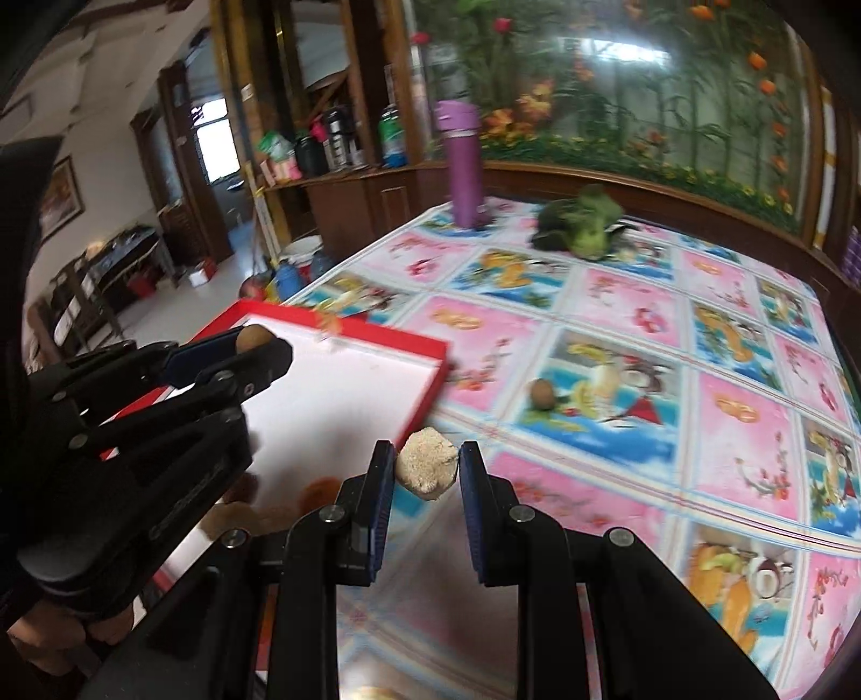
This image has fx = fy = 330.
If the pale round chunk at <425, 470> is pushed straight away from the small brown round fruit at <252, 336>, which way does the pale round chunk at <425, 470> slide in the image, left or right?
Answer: Right
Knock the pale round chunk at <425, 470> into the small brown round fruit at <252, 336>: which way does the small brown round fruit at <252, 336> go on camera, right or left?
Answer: Left
